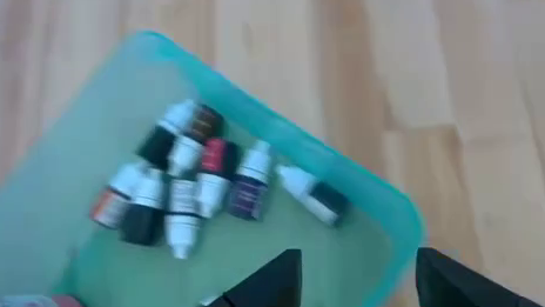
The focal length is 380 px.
Copying the photo's arrangement of the white cap @ (298,181) and the small dark bottle @ (140,226) onto a shelf, which side would the small dark bottle @ (140,226) occupy, right or left?
left
Which word wrongly describes where the small dark bottle @ (140,226) is relative to the white cap @ (298,181), right or left?
right
Imagine wiping the image blank with a sideways stroke beginning at the right border. Does the green tray @ (33,248) vanish ahead of the centre point?
no
